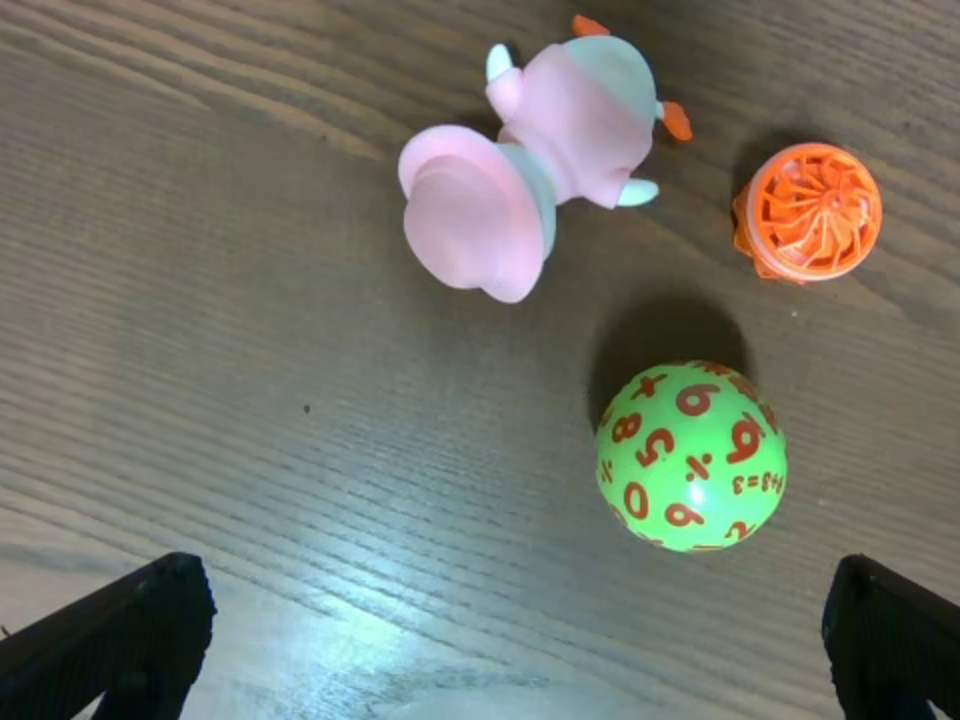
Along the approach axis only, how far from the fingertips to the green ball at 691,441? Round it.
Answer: roughly 10 centimeters
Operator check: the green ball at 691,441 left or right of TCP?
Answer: right
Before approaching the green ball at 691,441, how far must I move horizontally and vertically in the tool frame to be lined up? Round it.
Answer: right 6 centimeters / down 4 centimeters
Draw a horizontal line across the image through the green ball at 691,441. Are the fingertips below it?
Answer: yes
